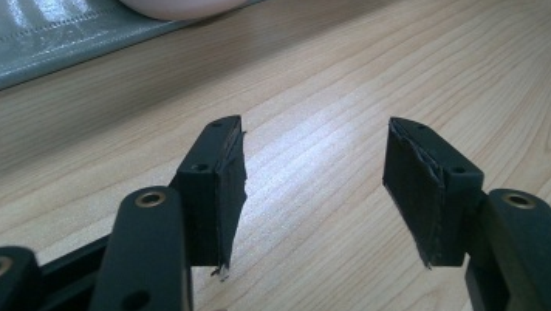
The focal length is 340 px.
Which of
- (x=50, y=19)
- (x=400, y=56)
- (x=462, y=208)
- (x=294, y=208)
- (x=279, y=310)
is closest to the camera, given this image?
(x=462, y=208)

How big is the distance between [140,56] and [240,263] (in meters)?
0.126

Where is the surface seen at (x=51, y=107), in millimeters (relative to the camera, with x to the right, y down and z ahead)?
(-106, -23, 165)

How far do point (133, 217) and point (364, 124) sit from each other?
0.154 meters

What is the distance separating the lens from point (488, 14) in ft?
0.943

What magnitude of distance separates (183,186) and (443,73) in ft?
0.725

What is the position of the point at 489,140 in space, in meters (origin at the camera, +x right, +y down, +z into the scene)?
(0.140, -0.010, 0.211)

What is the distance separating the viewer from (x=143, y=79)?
182 millimetres

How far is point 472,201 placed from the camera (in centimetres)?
7.5

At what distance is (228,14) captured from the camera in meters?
0.220

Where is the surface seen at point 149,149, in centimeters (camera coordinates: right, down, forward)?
(-6.0, -0.3, 16.4)

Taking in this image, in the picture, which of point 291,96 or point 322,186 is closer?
point 322,186

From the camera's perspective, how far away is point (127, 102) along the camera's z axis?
174mm

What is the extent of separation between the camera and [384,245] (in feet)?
0.531

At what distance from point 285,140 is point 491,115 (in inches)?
5.95

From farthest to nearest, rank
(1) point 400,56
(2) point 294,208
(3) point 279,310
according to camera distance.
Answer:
1. (1) point 400,56
2. (2) point 294,208
3. (3) point 279,310

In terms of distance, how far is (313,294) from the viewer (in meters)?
0.145

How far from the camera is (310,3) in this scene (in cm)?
24.3

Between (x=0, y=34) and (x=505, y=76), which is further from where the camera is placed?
(x=505, y=76)

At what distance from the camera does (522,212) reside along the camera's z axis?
6.5 cm

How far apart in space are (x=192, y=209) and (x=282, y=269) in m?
0.079

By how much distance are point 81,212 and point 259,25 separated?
5.94 inches
